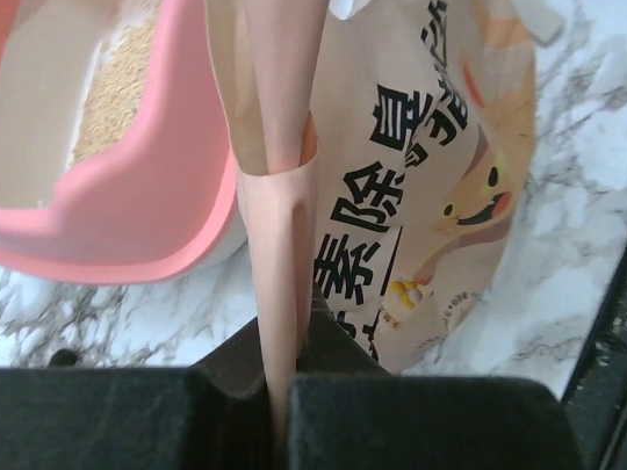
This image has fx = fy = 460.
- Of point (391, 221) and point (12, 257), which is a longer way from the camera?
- point (12, 257)
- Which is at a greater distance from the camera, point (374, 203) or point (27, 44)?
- point (27, 44)
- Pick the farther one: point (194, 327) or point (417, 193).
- point (194, 327)
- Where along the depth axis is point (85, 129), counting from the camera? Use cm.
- approximately 46.2 cm
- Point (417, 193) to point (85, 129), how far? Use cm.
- approximately 41.7 cm
